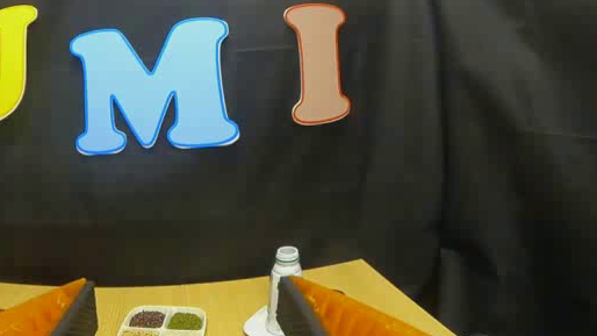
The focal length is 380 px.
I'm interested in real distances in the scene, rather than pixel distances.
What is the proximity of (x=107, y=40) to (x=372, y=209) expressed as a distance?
0.568 meters

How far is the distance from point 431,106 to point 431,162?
122mm

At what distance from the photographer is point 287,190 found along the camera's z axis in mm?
639

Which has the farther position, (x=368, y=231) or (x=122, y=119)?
(x=368, y=231)

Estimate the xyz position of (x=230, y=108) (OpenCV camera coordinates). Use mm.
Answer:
(-104, -105, 578)

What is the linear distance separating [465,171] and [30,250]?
81.5 cm

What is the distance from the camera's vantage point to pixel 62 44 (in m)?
0.473

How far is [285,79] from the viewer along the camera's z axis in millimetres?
600

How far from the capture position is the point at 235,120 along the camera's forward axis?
23.00 inches

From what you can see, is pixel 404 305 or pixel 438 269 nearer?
pixel 404 305

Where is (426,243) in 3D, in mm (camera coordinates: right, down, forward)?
(281, 184, 770)

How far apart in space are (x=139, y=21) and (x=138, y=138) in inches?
8.38

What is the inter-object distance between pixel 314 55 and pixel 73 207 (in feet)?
1.599

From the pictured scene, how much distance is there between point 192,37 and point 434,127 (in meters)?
0.489

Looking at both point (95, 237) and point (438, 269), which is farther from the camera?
point (438, 269)

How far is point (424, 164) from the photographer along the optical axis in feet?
2.378

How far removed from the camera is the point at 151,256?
0.585 meters

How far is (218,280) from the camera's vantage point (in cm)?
63.5

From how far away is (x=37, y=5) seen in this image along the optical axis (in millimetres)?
446

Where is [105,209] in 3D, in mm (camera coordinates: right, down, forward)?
(-300, 82, 544)

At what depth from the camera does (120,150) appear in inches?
21.03
